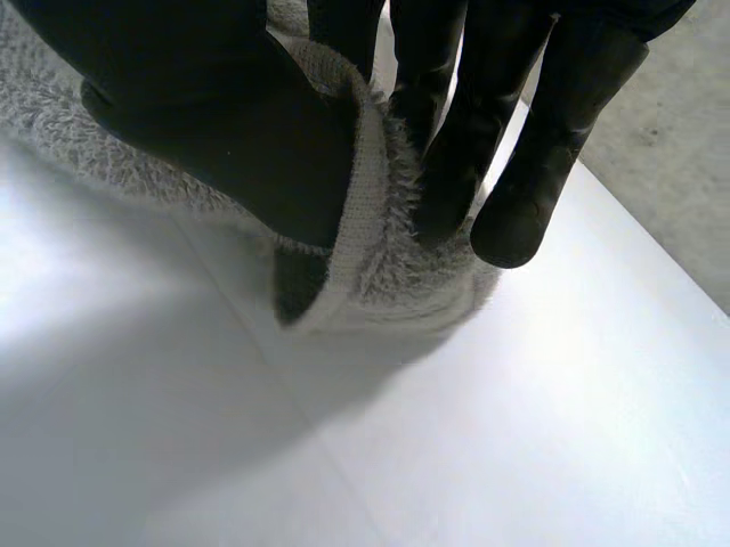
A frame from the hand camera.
<question>Can you tell me which is farther away, the surface at (689, 287) or the surface at (551, 487)?
(A) the surface at (689, 287)
(B) the surface at (551, 487)</question>
<answer>(A)</answer>
<question>Can you tell me which is farther away, the surface at (624, 525) or the surface at (585, 182)?
(A) the surface at (585, 182)
(B) the surface at (624, 525)</question>
<answer>(A)</answer>
<question>Can you tell me which is farther away, the surface at (299, 380) or the surface at (689, 442)?
(A) the surface at (689, 442)
(B) the surface at (299, 380)</question>
<answer>(A)</answer>
<question>distance from camera to the surface at (706, 465)?
(A) 20.7 cm
(B) 36.4 cm</question>
<answer>(B)</answer>
